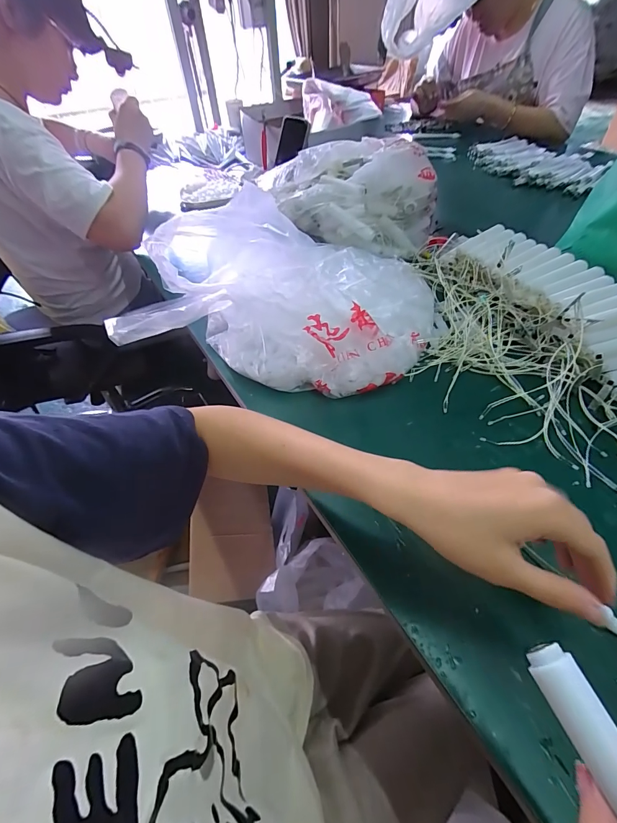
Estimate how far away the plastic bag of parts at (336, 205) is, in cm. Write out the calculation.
Opposite edges: (257, 184), (436, 184)
Real size ≈ 31.4 cm
Size in the image = 436 - 257 = 179 px
Focal length ≈ 360 px
Distance = focal length × real size / size in the image = 360 × 31.4 / 179 = 63.2 cm
